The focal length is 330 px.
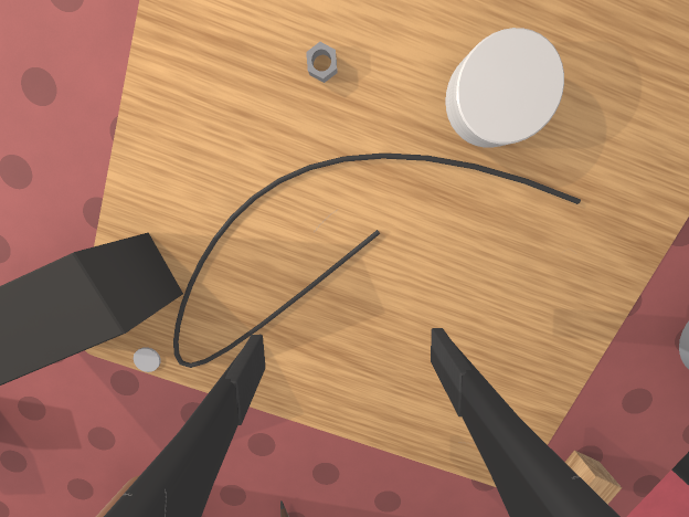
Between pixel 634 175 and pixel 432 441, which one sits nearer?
pixel 634 175

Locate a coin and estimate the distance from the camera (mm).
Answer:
[147, 359], 236 mm

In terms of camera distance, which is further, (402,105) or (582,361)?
(582,361)

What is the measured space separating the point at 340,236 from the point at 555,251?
139 millimetres

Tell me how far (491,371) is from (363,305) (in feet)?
0.339

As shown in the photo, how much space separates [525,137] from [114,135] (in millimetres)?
238

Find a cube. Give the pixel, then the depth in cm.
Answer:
[594,475], 22.6 cm

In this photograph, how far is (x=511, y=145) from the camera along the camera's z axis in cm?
19.7

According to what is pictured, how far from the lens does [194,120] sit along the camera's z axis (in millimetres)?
199

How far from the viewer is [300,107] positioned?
0.196 meters

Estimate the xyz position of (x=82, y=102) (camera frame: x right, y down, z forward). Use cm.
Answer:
(-15.7, -9.3, 19.9)

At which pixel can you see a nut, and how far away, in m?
[317,52], 0.184 m

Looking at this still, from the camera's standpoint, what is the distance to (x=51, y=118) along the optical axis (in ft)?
0.662

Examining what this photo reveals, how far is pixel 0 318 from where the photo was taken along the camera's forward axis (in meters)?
0.167

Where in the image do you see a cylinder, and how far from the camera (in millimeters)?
(505,88), 170 millimeters

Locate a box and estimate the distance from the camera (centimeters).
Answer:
(77,304), 16.4 centimeters

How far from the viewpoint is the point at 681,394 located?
23.4cm

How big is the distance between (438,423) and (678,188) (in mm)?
217

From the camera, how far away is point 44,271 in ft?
0.526

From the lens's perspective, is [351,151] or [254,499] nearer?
[351,151]

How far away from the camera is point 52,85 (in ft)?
0.648

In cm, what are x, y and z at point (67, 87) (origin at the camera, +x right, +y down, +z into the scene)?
(-16.4, -10.1, 19.7)
